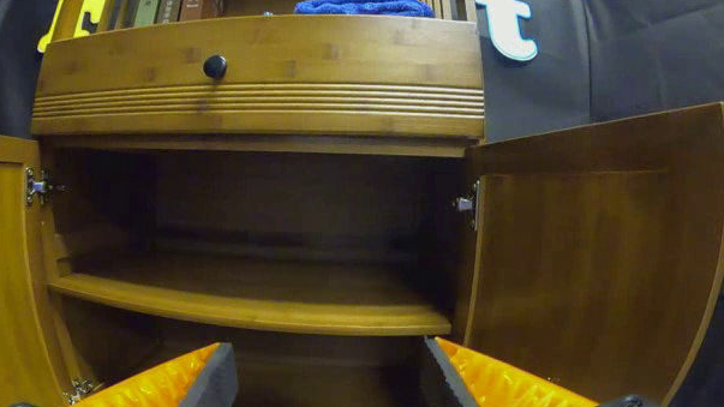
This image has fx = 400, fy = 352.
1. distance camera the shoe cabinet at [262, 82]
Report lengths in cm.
That's 37.1 cm.
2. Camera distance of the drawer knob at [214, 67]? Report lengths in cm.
The camera is 35.2 cm from the drawer knob at [214, 67].
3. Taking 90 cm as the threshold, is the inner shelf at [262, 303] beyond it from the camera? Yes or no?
No.
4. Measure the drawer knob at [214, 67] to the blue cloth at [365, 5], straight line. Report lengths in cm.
They're about 24.4 cm apart.
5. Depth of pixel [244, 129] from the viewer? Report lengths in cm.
I'd say 37.1 cm.
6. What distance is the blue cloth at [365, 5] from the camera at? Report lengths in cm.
About 46.0 cm.
